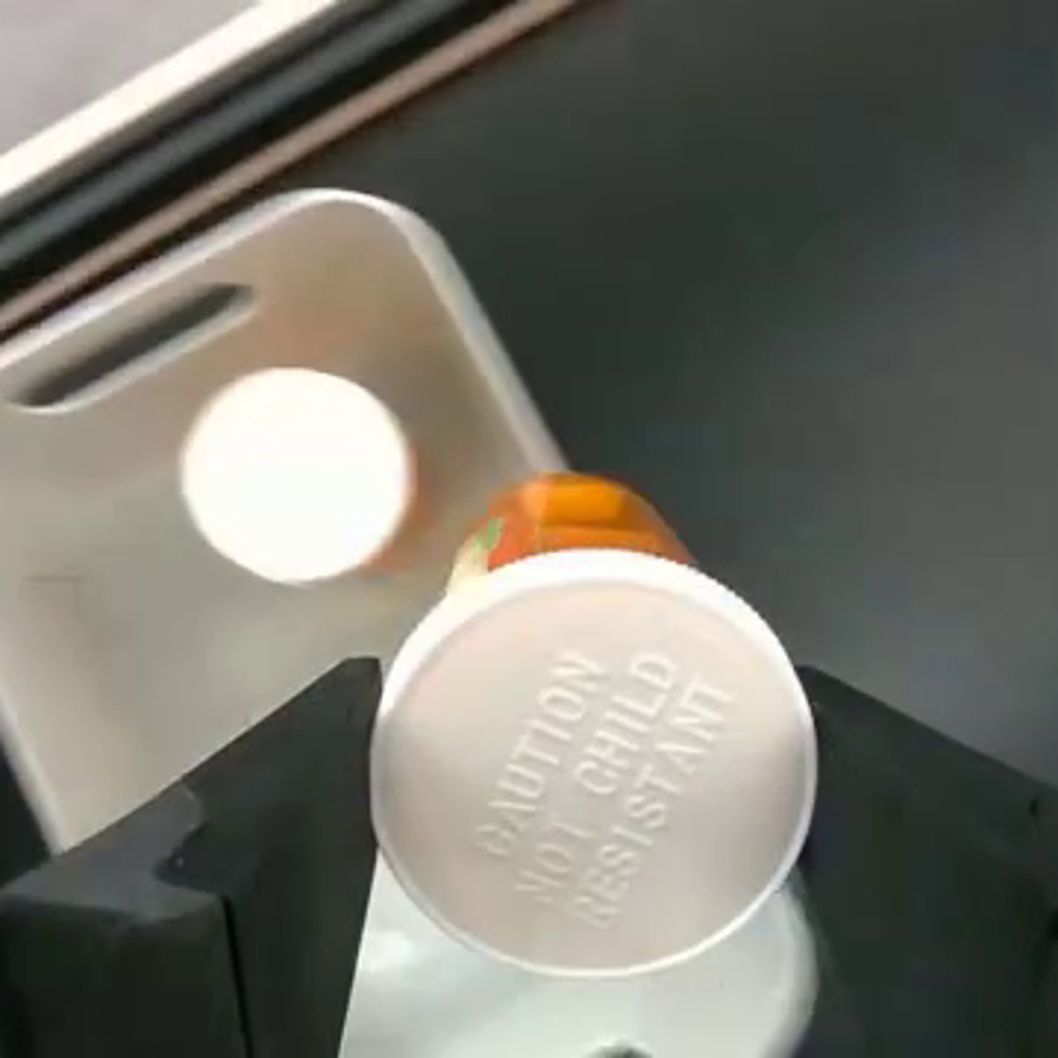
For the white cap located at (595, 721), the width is 1.7 in.
